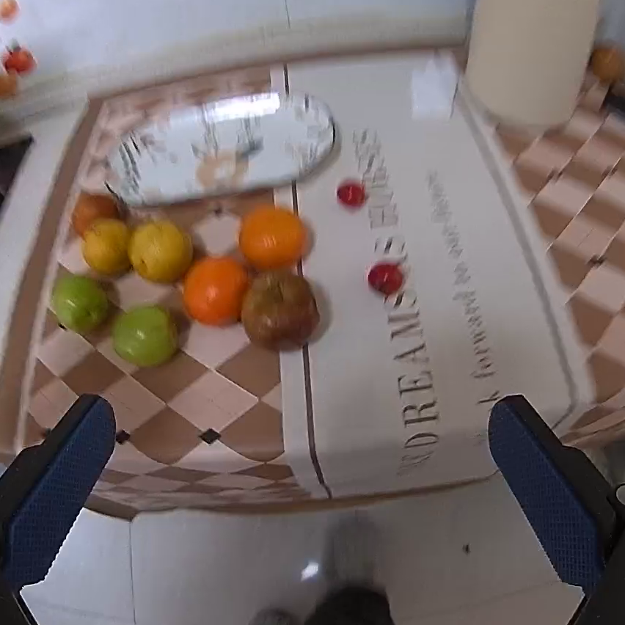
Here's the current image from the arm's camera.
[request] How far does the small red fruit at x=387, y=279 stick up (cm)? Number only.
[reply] 2.0
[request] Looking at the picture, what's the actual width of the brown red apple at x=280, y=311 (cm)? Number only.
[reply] 6.1
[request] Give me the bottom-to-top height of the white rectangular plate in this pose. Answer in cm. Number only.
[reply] 2.0
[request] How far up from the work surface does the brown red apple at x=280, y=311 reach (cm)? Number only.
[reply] 5.3
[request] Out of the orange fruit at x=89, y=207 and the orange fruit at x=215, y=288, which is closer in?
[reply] orange fruit at x=215, y=288
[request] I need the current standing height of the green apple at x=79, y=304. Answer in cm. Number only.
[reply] 4.5
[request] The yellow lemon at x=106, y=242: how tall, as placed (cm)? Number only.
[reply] 5.2
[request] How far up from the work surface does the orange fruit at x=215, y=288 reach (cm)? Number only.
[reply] 4.5
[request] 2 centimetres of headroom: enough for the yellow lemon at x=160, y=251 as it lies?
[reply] no
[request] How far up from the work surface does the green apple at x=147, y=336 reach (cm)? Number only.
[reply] 4.0
